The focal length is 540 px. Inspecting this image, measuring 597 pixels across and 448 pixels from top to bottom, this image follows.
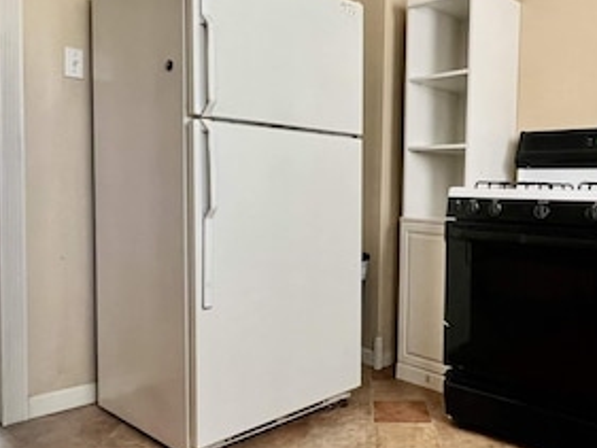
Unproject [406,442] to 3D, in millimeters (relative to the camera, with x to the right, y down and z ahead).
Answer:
(428, 828, 2022)

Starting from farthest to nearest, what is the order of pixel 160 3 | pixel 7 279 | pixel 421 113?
pixel 421 113, pixel 7 279, pixel 160 3

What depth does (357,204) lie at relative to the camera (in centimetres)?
229

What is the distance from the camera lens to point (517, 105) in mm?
2608

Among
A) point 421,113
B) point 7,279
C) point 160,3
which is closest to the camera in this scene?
point 160,3

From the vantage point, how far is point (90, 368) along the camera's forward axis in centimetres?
253

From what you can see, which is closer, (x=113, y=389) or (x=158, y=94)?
(x=158, y=94)

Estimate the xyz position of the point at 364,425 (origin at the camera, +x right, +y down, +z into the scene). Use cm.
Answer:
(29, 82, 220)

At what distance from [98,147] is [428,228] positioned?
145cm

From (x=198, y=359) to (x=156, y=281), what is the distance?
35 centimetres

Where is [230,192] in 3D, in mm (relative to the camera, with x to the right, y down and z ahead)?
(-206, -111, 1899)

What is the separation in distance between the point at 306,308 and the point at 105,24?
137cm

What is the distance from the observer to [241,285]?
6.40 ft

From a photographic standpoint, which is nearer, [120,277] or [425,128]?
[120,277]

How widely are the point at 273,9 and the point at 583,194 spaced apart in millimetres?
1260

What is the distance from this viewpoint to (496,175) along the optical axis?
255cm

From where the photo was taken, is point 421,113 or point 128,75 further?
point 421,113

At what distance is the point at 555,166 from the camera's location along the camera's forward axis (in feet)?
7.73

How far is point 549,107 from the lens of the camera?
2480 mm

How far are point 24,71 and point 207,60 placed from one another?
2.99ft

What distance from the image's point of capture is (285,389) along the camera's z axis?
2.11m

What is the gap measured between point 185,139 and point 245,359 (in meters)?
0.79

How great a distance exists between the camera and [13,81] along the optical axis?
7.44 ft
